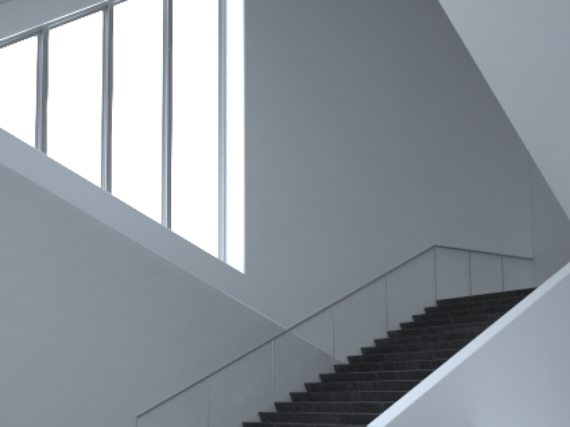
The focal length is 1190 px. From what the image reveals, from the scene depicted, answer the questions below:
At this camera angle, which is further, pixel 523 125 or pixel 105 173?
pixel 105 173

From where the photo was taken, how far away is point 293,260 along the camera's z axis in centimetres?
2151

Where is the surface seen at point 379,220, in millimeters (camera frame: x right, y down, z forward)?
(1797, 133, 23289)

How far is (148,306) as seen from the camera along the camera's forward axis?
19.1 meters

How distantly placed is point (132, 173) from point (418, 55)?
7.55 m

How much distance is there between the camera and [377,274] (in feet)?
75.7

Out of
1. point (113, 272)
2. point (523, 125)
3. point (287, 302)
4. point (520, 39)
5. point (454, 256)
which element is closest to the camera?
point (520, 39)

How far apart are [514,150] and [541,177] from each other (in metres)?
0.82

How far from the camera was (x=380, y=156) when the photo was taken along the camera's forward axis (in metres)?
23.5

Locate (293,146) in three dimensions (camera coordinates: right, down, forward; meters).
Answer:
(0.13, -1.22, 21.86)

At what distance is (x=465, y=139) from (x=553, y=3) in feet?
40.0

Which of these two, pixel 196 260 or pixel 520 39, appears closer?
pixel 520 39

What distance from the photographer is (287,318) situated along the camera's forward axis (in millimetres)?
21246

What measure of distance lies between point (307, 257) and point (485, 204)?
5602mm

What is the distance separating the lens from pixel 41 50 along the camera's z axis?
18820mm

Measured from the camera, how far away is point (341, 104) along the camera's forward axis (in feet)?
75.2

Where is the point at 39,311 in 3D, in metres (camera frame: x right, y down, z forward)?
(-3.66, 1.47, 17.59)

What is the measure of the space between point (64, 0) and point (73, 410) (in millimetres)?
6374

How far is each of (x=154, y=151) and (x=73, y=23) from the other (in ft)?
8.40

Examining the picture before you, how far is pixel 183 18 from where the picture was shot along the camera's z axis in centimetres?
2116

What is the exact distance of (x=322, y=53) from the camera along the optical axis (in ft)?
74.5

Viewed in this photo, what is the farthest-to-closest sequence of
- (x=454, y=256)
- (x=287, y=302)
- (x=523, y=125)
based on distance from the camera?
(x=454, y=256)
(x=287, y=302)
(x=523, y=125)

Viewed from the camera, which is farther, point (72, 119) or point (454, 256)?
point (454, 256)
